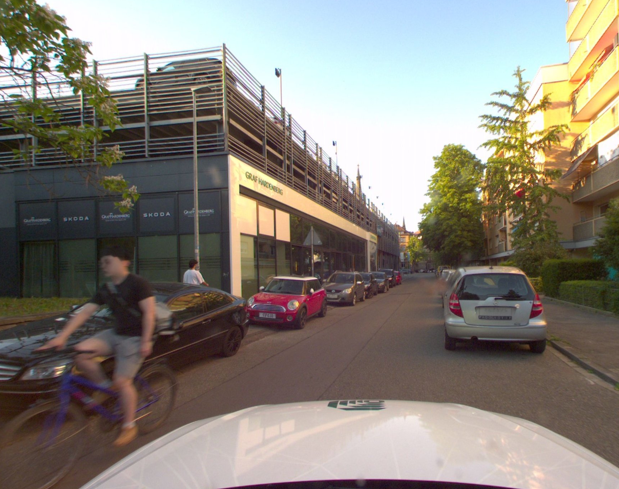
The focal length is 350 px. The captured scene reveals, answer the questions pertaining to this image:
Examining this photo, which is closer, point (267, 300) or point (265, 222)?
point (267, 300)

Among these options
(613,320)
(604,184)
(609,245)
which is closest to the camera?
(613,320)

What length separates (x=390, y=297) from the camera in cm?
1912

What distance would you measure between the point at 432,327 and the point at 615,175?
16.0 m

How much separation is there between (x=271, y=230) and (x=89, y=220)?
6.92m

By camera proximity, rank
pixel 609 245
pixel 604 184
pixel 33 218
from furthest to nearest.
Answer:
1. pixel 604 184
2. pixel 33 218
3. pixel 609 245

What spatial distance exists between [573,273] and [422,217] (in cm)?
3533

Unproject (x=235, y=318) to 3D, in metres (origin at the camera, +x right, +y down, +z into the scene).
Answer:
(-1.42, 1.46, 7.07)

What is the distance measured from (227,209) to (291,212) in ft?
19.0

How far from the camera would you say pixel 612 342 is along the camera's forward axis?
5.85 metres

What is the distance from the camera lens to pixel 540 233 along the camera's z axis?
1964 cm

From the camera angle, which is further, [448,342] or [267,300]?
[267,300]

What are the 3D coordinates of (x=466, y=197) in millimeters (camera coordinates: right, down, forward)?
(18375, -5468, 38963)

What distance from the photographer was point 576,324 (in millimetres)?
7841

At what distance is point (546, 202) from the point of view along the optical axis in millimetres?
22542

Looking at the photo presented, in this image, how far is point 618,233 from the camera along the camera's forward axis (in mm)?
8836

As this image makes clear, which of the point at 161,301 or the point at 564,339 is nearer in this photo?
the point at 161,301

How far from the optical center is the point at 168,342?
367 centimetres

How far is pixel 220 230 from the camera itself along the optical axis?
43.5 feet

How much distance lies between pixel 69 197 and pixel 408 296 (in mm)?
16343

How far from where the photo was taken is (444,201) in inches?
1575

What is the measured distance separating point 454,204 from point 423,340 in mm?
36096

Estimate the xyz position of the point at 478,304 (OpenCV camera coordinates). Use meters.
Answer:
(3.03, 1.05, 5.82)
